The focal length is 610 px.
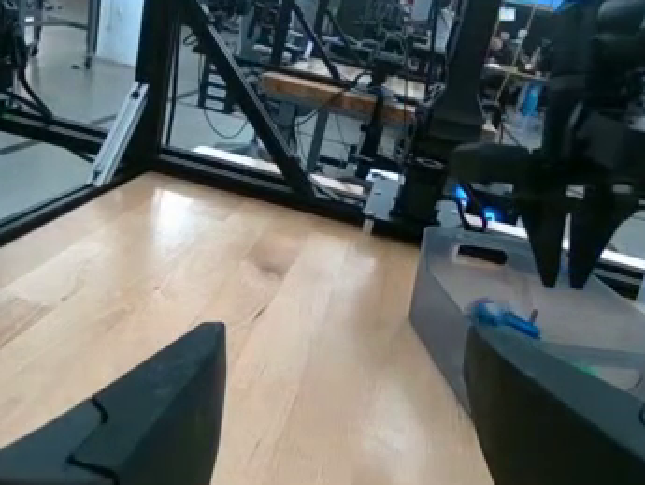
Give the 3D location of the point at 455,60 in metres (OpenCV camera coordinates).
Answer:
(0.147, -0.202, 0.684)

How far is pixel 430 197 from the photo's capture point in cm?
74.7

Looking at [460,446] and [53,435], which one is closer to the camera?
[53,435]

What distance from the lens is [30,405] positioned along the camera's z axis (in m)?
0.336

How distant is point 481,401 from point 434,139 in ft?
2.074

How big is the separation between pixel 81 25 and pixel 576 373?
4890 mm

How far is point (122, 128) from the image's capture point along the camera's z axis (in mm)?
739

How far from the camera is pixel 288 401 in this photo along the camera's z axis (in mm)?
399

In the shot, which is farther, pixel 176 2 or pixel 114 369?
pixel 176 2

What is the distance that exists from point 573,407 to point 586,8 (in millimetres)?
441

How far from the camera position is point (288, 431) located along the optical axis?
0.371 meters

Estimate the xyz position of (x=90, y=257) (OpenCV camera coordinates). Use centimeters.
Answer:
(-20.3, 1.3, 52.1)

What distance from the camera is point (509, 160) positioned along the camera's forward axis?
0.431 m

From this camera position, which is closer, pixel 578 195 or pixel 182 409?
pixel 182 409

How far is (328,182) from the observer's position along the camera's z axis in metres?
0.832

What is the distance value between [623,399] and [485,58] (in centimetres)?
66.1

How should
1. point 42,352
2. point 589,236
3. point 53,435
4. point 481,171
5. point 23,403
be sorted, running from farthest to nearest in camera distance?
1. point 589,236
2. point 481,171
3. point 42,352
4. point 23,403
5. point 53,435

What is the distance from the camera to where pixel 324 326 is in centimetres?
50.3

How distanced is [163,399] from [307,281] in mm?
505

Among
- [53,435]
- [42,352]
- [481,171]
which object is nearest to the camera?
[53,435]

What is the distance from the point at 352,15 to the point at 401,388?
2.560 meters

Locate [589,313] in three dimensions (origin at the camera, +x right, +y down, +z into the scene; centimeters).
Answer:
(23.2, 6.2, 53.4)

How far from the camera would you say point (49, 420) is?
330mm
